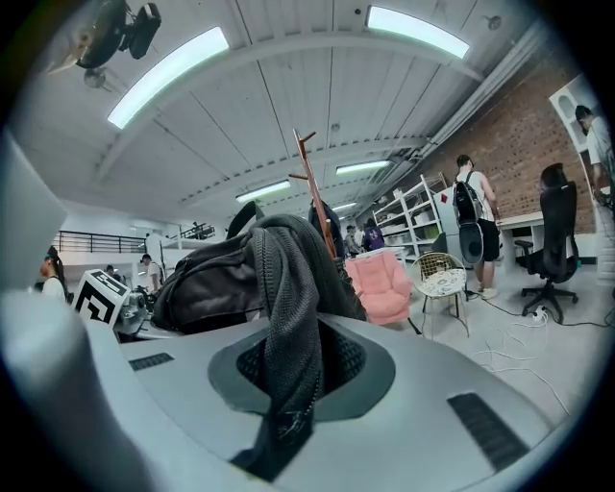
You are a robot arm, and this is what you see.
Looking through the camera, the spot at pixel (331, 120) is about 5.9 ft away.
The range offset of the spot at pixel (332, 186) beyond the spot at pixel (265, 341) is 13.9 ft.
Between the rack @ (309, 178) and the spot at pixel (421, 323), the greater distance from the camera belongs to the spot at pixel (421, 323).
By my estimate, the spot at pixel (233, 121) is 4.6 ft from the camera.
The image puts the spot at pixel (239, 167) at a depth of 7.7 ft.
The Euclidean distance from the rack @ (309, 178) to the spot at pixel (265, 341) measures 2.2 ft.
